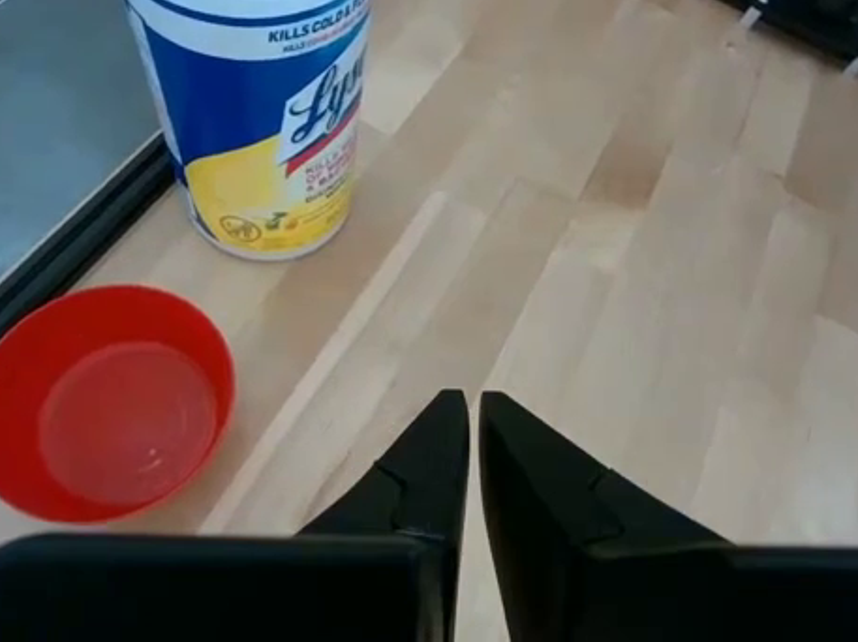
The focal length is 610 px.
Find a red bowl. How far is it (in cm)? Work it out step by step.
Pixel: (104, 385)
Opposite edges: (65, 298), (135, 510)
Apparent span = √((135 - 65)² + (510 - 298)²) = 223 px
Real span ≈ 11.5 cm
Distance from the camera = focal length · real span / apparent span = 610 · 11.5 / 223 = 31.5 cm
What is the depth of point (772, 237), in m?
0.458
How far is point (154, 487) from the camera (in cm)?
31.3
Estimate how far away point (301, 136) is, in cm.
28.9
